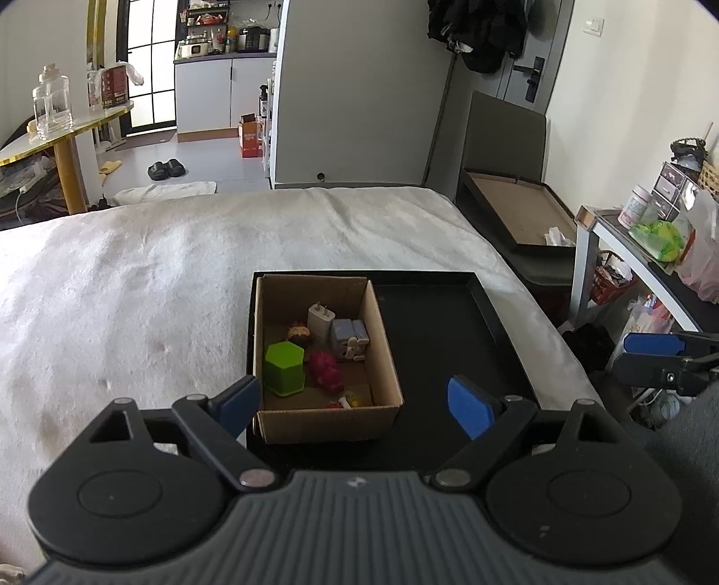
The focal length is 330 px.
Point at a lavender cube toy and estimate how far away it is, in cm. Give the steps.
Pixel: (349, 338)
Opposite edges: (349, 318), (349, 360)
Size in the image = 360 - 318 = 42 px
True size ≈ 5.5 cm
Distance from the camera = focal length * true size / size in the image = 330 * 5.5 / 42 = 43.2 cm
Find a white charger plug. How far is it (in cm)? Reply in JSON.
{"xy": [320, 320], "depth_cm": 44.2}
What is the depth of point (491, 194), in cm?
90.6
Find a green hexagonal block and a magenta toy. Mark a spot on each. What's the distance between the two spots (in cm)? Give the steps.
Green hexagonal block: at (284, 367), depth ≈ 36.7 cm
Magenta toy: at (324, 369), depth ≈ 40.2 cm
Gap across the image ≈ 4.4 cm
Depth gap = 40.2 - 36.7 = 3.5 cm
Total distance = sqrt(gap across the image^2 + depth gap^2) = sqrt(4.4^2 + 3.5^2) = 5.6 cm
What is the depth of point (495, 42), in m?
0.96
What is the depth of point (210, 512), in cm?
4.7
